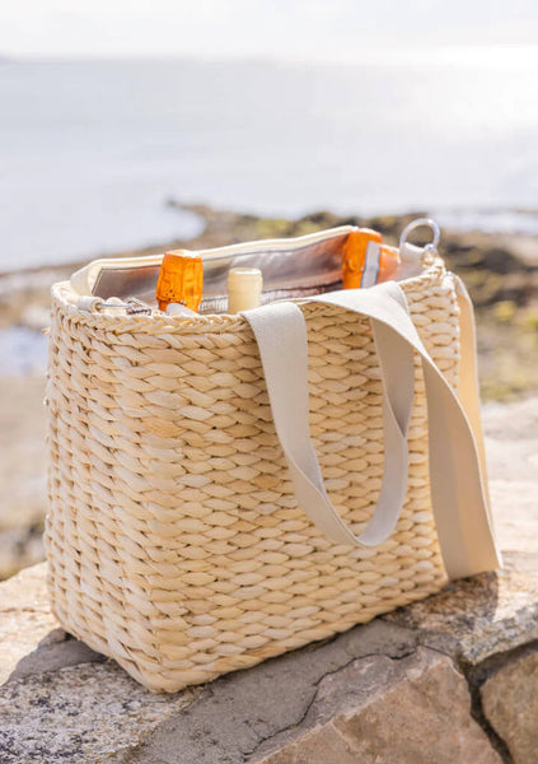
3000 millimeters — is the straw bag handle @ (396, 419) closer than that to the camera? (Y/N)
Y
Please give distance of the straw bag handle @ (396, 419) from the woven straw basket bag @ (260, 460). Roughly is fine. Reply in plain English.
Straight-line distance, the straw bag handle @ (396, 419) to the woven straw basket bag @ (260, 460): 129 millimeters.
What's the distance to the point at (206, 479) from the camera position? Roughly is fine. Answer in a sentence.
Measured from the camera, the point at (206, 479) is 1026 millimeters away.
